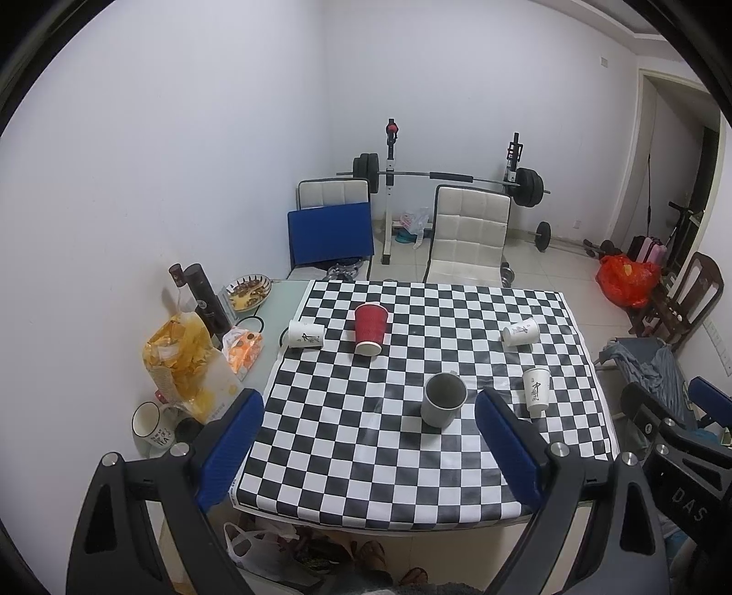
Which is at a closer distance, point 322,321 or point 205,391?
point 205,391

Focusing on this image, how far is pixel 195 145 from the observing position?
614mm

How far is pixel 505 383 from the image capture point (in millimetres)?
624

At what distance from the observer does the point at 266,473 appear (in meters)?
0.490

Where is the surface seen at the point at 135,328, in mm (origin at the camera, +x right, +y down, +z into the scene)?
(-558, 43, 503)

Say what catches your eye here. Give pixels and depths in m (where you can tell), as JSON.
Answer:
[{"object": "upright white paper cup", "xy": [536, 390], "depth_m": 0.541}, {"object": "bowl", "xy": [250, 293], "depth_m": 0.886}, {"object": "checkered table", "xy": [366, 440], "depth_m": 0.549}, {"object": "snack bag", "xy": [183, 366], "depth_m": 0.437}, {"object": "upright grey mug", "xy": [443, 399]}, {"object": "upright red cup", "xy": [371, 328], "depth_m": 0.687}]

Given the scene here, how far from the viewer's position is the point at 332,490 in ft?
1.535

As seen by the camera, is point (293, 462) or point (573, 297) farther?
point (573, 297)

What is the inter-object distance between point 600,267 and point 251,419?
303.7 centimetres

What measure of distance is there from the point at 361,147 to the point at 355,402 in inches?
85.82

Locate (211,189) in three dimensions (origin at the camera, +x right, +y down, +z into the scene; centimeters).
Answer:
(-50.8, -39.3, 74.6)

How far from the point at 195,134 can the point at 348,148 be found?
177.6 centimetres

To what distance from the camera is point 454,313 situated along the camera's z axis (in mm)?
805

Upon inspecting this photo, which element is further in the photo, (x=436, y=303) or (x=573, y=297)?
(x=573, y=297)

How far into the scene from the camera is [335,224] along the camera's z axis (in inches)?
56.97

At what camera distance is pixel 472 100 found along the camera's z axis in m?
1.705

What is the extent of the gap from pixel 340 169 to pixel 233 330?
202.6 cm

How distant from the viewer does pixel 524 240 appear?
2549 millimetres
